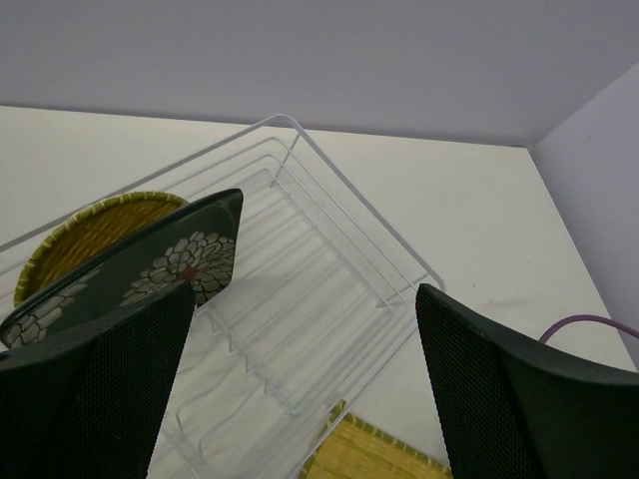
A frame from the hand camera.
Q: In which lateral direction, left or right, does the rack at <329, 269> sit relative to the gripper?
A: Looks like right.
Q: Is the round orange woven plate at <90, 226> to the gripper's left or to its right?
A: For the round orange woven plate at <90, 226>, it's left.
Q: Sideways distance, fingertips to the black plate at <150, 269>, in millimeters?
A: Roughly 140mm to the left.
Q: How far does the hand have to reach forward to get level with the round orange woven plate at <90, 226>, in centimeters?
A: 12.4cm from the fingertips.
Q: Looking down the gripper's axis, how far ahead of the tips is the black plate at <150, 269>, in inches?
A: Looks like 4.4in.
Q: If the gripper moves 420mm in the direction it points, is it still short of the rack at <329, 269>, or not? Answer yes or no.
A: No.
